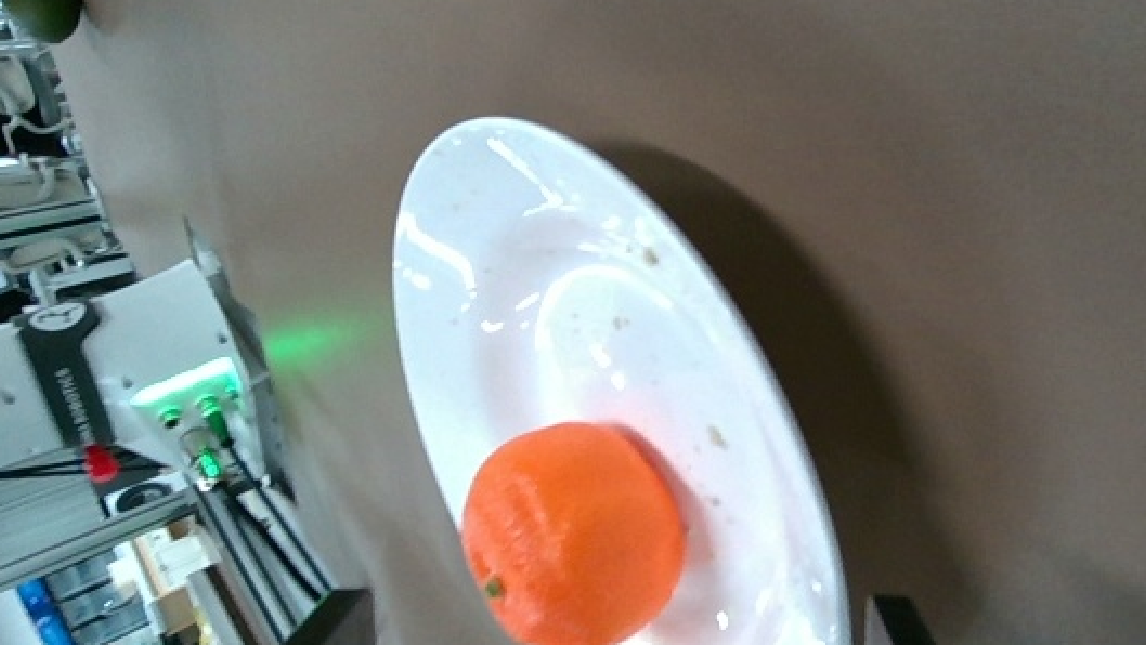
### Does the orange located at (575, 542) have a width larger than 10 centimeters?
no

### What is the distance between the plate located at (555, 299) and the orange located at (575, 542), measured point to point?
8 centimeters

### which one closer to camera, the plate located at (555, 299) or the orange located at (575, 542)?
the orange

